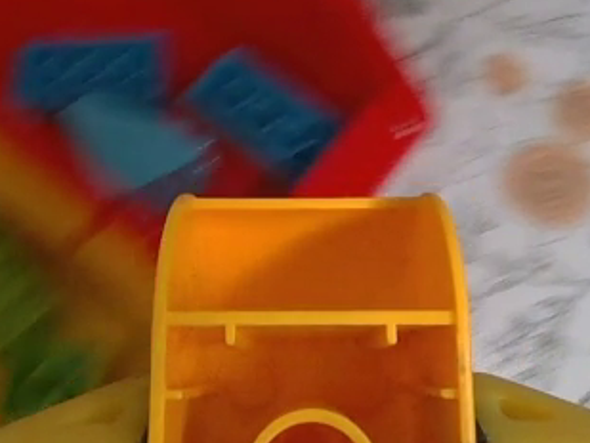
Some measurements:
- camera range gap the point at column 109, row 239 over the point at column 413, row 369 (meters): 0.14
- the point at column 491, row 285 camera range (meters): 0.30
- farther of the point at column 484, row 170 and the point at column 304, row 0: point at column 484, row 170
- depth at the point at column 203, row 430 (meters): 0.08
- the point at column 214, row 426 z-depth (meters): 0.08
